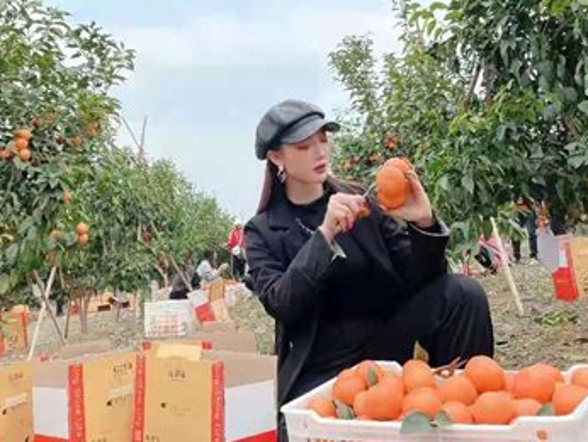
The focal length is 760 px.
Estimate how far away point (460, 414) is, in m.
1.083
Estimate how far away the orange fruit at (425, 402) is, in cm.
111.9
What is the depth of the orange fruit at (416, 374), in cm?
121.9
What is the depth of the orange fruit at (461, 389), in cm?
114.7
